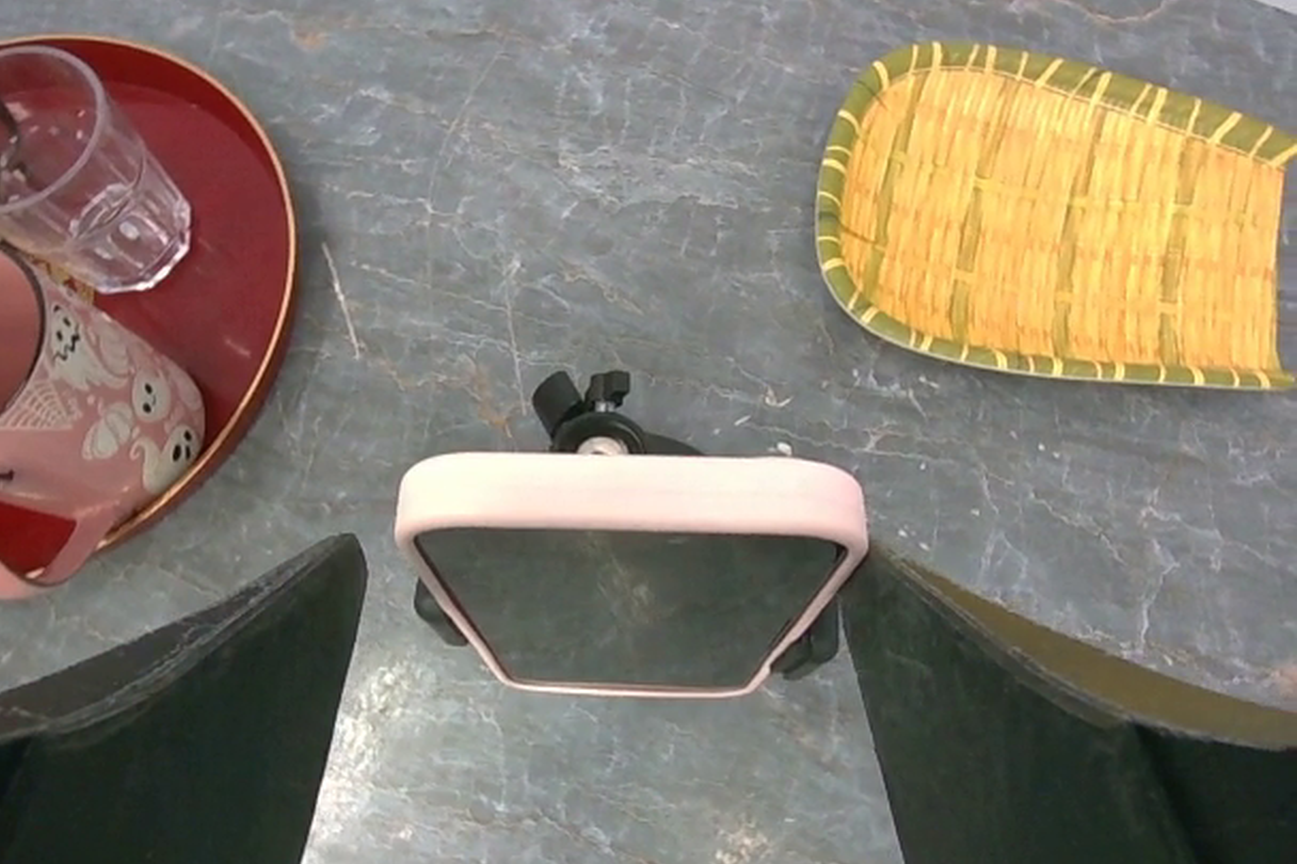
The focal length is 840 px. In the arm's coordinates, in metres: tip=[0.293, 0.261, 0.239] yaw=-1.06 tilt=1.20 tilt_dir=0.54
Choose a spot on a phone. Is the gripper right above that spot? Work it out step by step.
Phone: pixel (632, 574)
Spot straight below the gripper: (600, 555)
Gap right in the picture ≈ 0.006 m
Gap up in the picture ≈ -0.002 m
Picture right, in the arm's axes = (cos(yaw), sin(yaw)) = (cos(-1.06), sin(-1.06)) = (0.489, -0.872)
Picture up, in the arm's axes = (-sin(yaw), cos(yaw)) = (0.872, 0.489)
Move = gap right × picture right + gap up × picture up = 0.006 × (0.489, -0.872) + (-0.002) × (0.872, 0.489) = (0.001, -0.006) m
New position = tip + move = (0.293, 0.261) + (0.001, -0.006) = (0.294, 0.255) m
Distance to move = √(0.001² + (-0.006)²) = 0.006 m
Lined up (within 0.02 m)? 0.006 < 0.02, so yes
